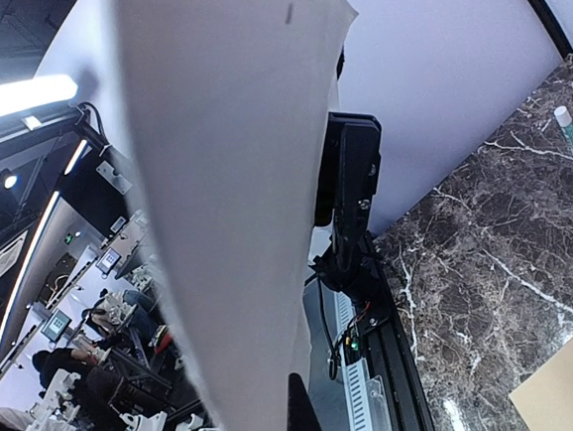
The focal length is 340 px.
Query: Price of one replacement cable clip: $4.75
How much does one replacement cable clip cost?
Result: One replacement cable clip costs $4.75.
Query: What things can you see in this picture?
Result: I can see a large pale sheet across the middle, black mechanical parts with cables, a dark veined surface with a white-capped item and a tan piece on it, and people, screens and ceiling lights in the background.
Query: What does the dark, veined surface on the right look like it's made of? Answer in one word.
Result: Marble.
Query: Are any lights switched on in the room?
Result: Yes, several are on.
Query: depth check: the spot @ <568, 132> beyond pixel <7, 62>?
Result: Nope.
